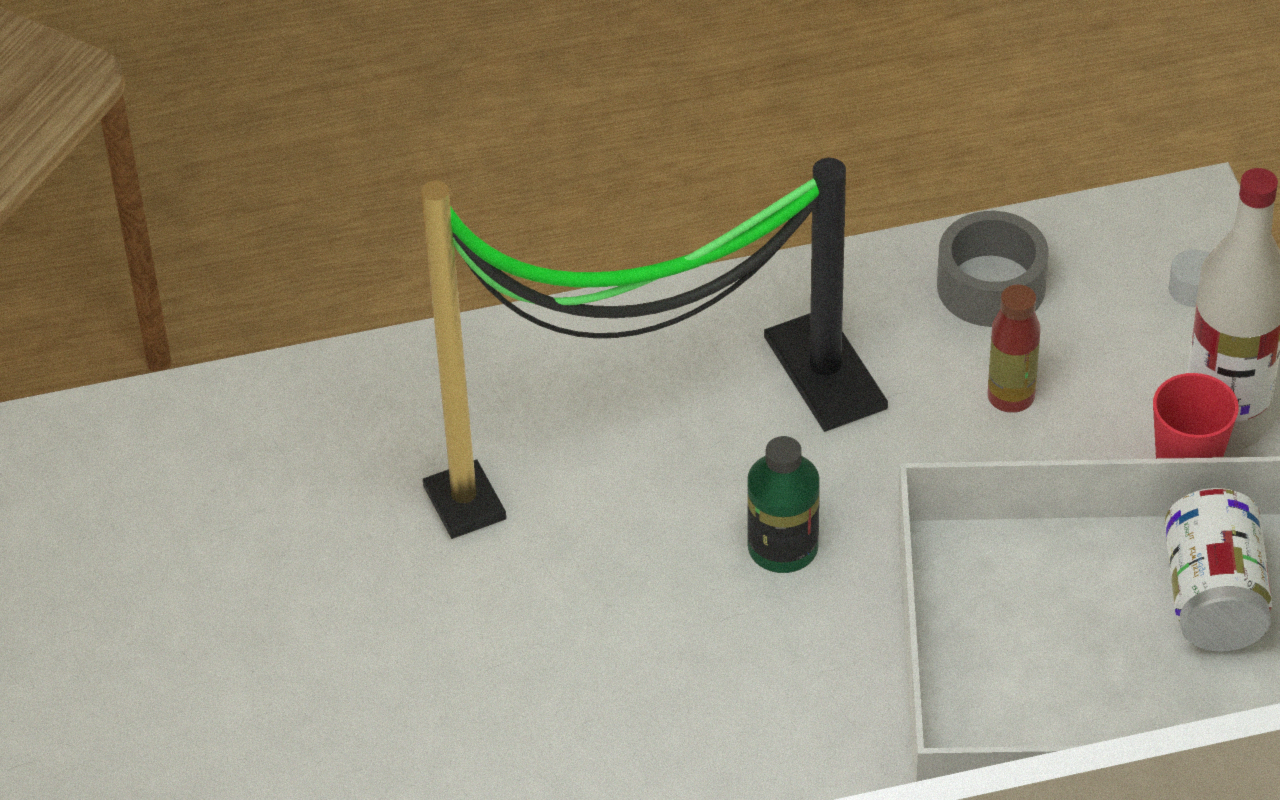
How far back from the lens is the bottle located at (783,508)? ~10.4 feet
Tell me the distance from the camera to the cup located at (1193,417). ~10.8 feet
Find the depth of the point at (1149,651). ~10.4 feet
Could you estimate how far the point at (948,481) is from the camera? ~10.6 feet
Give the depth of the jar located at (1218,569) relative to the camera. ~10.3 feet
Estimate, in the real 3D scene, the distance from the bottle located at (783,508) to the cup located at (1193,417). ~1.3 feet
